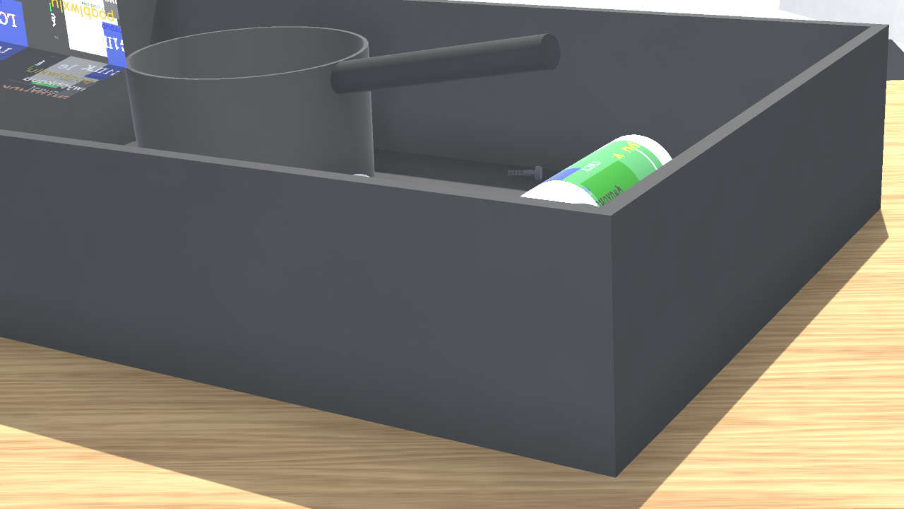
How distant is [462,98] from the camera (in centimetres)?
109.7

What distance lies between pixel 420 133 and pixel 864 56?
0.361 metres

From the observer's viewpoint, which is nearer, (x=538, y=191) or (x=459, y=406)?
(x=459, y=406)

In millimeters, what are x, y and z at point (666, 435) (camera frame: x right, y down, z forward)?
(98, 83, 683)

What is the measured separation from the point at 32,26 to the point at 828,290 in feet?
1.701

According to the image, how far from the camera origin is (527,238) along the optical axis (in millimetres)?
632

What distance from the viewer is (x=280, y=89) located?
972 mm

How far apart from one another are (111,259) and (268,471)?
0.547 feet

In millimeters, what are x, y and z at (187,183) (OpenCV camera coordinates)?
(-129, -35, 726)

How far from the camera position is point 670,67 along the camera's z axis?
1.002 m

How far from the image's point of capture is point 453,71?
3.051 ft

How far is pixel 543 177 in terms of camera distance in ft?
3.475

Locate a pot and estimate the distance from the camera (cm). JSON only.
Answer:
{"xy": [294, 102], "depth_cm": 97.9}

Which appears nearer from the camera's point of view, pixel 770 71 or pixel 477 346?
pixel 477 346

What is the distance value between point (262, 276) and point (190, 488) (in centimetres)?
11.3

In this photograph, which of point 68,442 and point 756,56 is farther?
point 756,56

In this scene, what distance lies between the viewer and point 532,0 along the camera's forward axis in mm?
4187

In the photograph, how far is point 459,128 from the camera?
3.631ft
